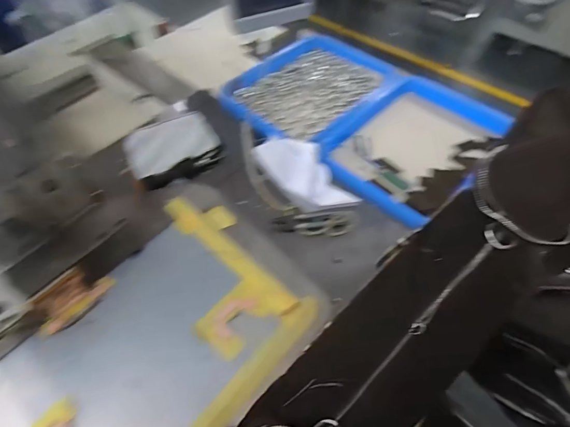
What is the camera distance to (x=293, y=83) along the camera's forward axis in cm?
64.1

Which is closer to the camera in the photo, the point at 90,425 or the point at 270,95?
the point at 90,425

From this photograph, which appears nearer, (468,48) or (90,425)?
(90,425)

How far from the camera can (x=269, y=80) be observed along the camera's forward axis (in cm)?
64.2

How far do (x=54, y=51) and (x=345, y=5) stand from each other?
6.860ft

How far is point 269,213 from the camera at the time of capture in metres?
0.460

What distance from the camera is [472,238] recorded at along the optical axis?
325 millimetres

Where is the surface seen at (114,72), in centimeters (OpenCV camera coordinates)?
(-33.0, -27.2, 64.6)

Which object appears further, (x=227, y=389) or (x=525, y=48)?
(x=525, y=48)

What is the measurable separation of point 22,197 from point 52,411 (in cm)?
21.5

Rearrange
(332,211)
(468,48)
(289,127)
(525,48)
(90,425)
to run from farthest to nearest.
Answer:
(468,48)
(525,48)
(289,127)
(332,211)
(90,425)

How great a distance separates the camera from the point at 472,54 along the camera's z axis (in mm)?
2299

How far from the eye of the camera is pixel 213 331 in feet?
1.225

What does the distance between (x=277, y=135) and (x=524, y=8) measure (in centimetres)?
232.5

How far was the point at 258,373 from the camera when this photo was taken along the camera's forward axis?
34.9 cm

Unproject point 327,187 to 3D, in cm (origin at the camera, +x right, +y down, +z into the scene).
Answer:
(6.0, -3.6, 47.1)

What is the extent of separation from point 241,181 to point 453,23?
97.23 inches

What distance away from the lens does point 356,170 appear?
1.703 feet

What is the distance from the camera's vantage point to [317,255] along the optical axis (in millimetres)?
428

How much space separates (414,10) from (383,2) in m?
0.247

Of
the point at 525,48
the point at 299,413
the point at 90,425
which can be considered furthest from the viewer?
the point at 525,48

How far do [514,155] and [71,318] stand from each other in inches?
19.46

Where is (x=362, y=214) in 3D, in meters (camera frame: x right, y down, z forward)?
(0.106, 0.001, 0.456)
